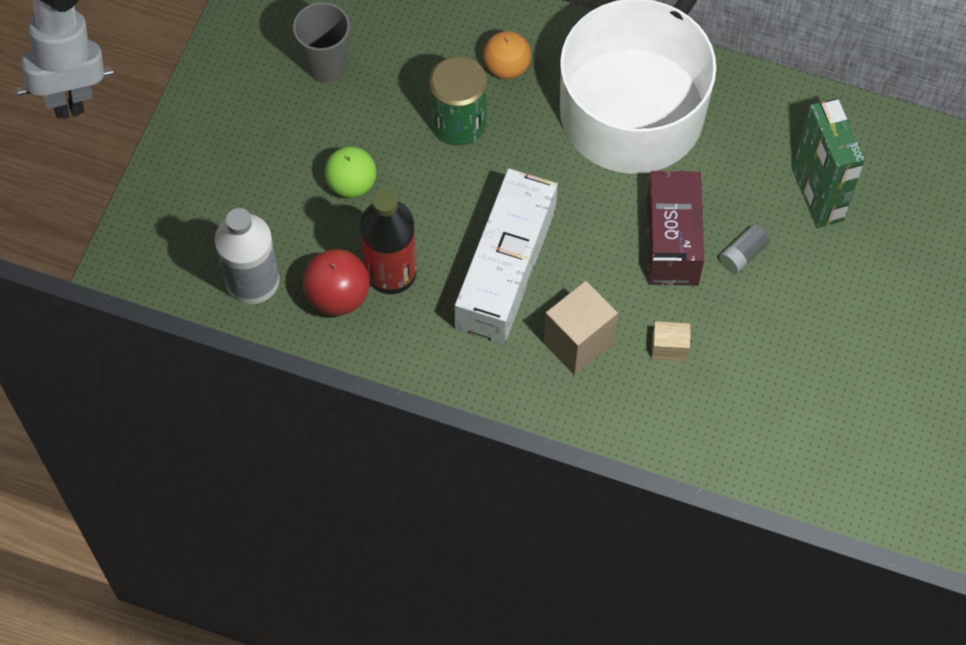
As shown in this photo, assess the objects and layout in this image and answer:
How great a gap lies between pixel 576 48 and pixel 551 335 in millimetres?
412

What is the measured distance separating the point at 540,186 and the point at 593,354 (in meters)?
0.23

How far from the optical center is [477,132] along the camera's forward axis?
265.2cm

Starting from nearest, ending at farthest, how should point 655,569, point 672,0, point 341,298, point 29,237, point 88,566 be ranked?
point 655,569
point 341,298
point 672,0
point 88,566
point 29,237

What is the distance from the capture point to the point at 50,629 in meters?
3.27

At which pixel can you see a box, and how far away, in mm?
(827, 162), 2500 mm

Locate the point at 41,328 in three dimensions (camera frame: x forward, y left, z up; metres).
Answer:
(2.252, 0.495, -0.006)

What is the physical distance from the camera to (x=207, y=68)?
8.921 feet

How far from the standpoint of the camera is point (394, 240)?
2451 mm

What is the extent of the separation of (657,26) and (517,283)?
0.43 metres

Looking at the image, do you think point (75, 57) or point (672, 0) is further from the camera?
point (672, 0)

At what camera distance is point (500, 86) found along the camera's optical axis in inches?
106.61

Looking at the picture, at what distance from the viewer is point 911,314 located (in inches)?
101.00

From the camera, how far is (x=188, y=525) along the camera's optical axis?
9.046ft

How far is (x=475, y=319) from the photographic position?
250.5 cm

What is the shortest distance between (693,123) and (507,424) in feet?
1.51

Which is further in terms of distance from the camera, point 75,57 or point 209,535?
point 209,535

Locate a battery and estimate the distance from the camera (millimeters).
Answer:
(744,248), 2568 millimeters

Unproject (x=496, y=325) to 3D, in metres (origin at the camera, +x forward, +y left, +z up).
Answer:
(2.502, -0.016, -0.004)
